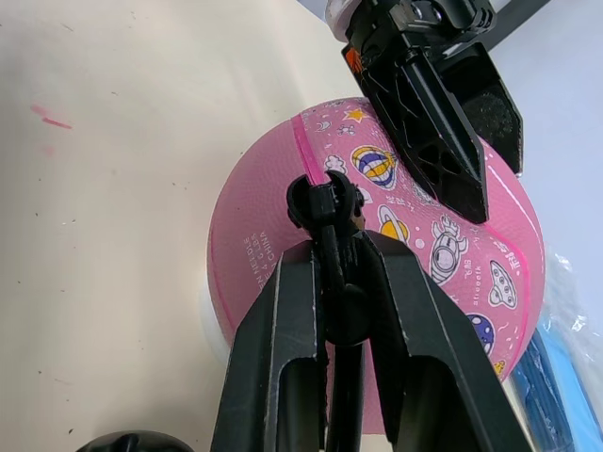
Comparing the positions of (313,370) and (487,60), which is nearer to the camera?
(313,370)

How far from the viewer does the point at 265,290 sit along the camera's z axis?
7.3 centimetres

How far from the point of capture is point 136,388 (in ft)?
0.572

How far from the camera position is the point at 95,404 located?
0.160 m

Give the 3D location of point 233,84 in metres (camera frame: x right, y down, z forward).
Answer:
(-0.068, -0.144, 0.374)

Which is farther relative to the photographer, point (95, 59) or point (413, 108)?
point (95, 59)

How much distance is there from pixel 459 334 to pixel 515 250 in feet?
0.314

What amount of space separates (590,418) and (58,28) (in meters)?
0.669

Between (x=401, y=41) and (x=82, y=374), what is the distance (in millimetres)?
193

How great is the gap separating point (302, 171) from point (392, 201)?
34 millimetres

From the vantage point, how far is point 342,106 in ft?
0.508

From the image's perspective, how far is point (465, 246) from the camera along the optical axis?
131 mm

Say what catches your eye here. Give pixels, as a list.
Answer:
- needle (323, 202)

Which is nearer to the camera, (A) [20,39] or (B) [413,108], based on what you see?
(B) [413,108]

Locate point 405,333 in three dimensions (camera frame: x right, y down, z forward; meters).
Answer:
(0.018, 0.018, 0.061)

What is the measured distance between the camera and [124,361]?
0.178 meters

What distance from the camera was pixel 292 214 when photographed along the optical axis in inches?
3.80

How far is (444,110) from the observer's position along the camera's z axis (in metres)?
0.130
